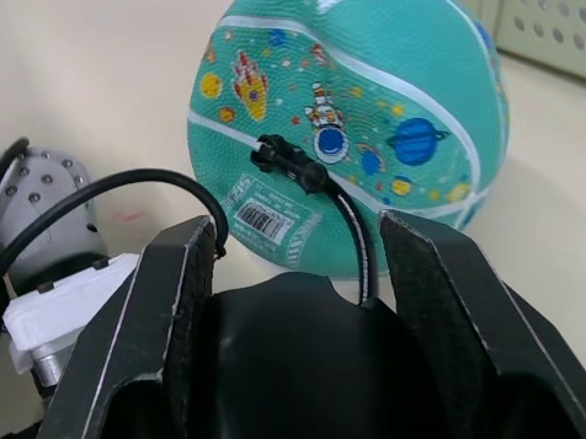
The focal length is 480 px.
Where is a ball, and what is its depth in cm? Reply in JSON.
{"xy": [346, 55], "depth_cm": 21.7}
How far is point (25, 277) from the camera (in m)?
0.224
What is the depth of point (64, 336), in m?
0.191
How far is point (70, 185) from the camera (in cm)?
24.1
